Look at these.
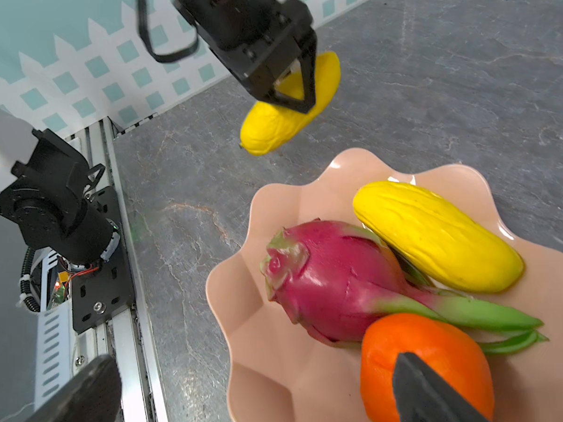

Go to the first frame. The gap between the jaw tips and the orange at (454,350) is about 0.132 metres.
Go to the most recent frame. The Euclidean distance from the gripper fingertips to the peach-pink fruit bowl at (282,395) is 0.162 metres.
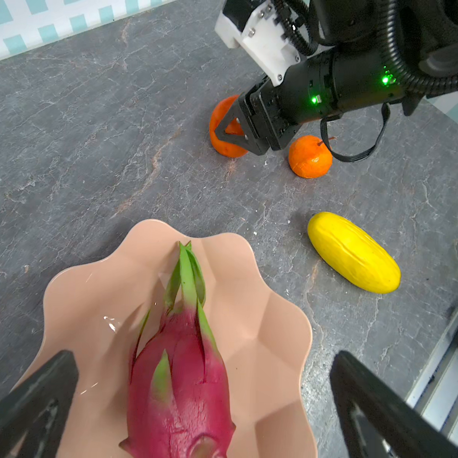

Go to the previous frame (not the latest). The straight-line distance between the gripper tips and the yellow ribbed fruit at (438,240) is 0.189 metres.
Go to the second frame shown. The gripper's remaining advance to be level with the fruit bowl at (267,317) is 0.129 metres.
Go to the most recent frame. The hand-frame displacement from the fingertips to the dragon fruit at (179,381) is 0.015 metres left, 0.097 metres down and 0.059 metres forward.
